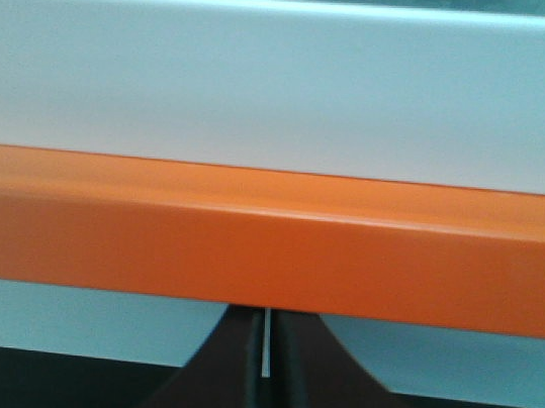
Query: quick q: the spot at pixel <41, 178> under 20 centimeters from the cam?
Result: yes
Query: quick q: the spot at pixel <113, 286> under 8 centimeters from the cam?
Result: no
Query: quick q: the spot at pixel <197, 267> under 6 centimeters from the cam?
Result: no
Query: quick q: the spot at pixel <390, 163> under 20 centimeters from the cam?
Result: yes
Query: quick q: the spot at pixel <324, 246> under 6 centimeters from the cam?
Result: no
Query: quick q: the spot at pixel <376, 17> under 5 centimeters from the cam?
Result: no
